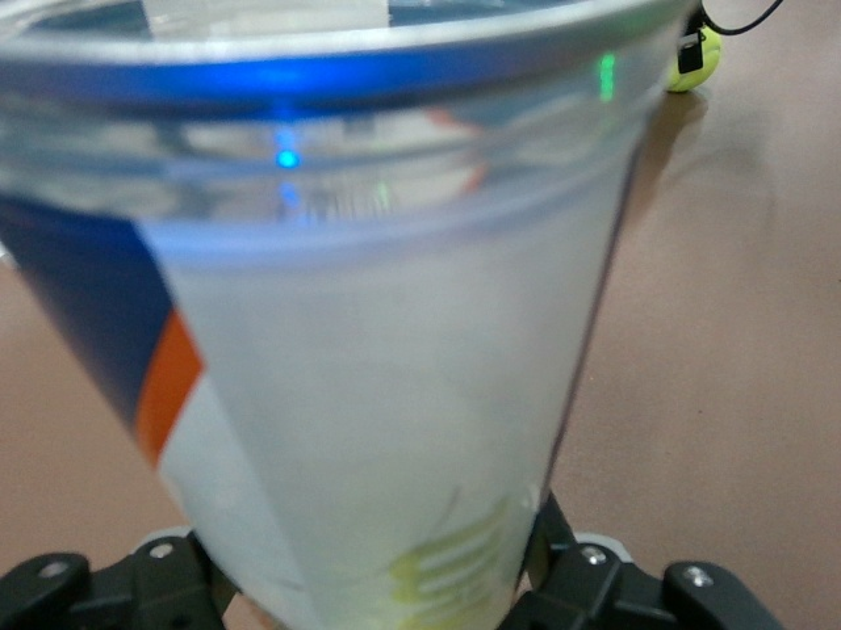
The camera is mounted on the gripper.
Vertically, in the gripper's view, how far is the tube at (394,328) from the jaws' center line?
Options: down by 6 centimetres | up by 6 centimetres
Answer: up by 6 centimetres
